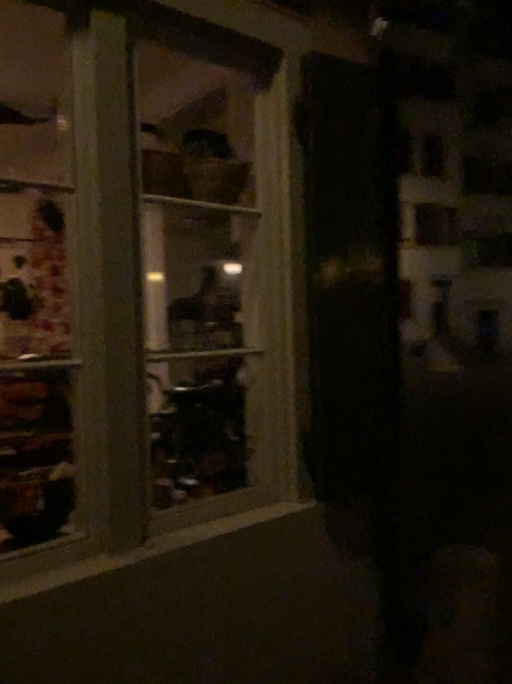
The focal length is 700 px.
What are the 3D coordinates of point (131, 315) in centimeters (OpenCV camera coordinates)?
(-34, -7, 195)

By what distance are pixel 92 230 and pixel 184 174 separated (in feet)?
1.53

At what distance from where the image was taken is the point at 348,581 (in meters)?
2.59

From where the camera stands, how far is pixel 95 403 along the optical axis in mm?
1961

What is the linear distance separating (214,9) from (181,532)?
5.20 feet

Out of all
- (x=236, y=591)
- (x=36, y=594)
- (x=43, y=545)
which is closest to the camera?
(x=36, y=594)

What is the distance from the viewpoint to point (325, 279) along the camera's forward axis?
2.43 meters

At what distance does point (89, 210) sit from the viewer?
1928mm

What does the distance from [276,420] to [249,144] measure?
3.86 feet

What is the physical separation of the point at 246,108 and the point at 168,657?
2.11m

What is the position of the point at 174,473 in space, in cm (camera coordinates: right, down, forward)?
(-27, 44, 234)

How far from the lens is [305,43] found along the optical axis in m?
2.45

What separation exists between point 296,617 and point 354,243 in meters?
1.30

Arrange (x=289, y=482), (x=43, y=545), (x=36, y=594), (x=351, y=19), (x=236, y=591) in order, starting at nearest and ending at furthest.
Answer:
(x=36, y=594)
(x=43, y=545)
(x=236, y=591)
(x=289, y=482)
(x=351, y=19)

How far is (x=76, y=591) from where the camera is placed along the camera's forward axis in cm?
178

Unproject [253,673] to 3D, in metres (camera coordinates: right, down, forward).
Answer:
(-0.01, 1.06, 2.25)

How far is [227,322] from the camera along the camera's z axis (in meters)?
2.63

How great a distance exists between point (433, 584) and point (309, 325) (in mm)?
1159

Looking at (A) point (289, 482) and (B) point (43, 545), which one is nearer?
(B) point (43, 545)

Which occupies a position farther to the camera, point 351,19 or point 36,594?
point 351,19

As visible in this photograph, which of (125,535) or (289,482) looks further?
(289,482)

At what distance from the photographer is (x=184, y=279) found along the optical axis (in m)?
3.55

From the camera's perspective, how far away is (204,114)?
3392mm
